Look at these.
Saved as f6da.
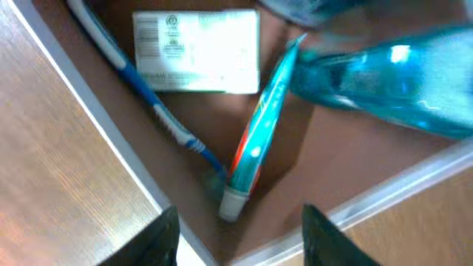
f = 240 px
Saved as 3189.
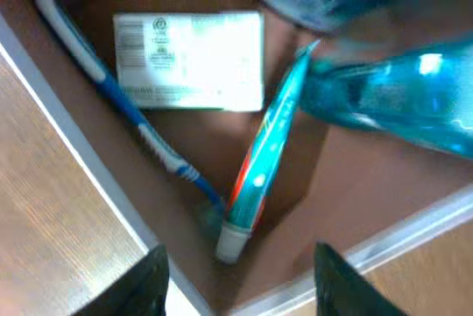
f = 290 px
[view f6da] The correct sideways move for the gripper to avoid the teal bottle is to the left.
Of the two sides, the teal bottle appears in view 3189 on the right.
